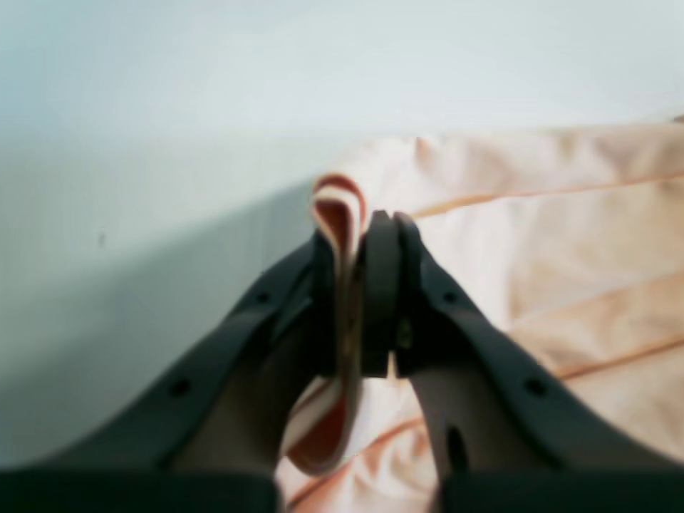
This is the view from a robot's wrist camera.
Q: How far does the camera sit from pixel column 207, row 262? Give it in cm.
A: 16.7cm or so.
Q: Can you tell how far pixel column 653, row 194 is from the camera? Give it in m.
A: About 0.181m.
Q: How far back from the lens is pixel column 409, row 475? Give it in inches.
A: 6.0in or so.
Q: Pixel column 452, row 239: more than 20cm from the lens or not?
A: Nope.
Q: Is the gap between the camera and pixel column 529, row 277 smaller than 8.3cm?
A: Nope.
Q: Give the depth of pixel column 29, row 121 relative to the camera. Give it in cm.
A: Roughly 16.7cm.
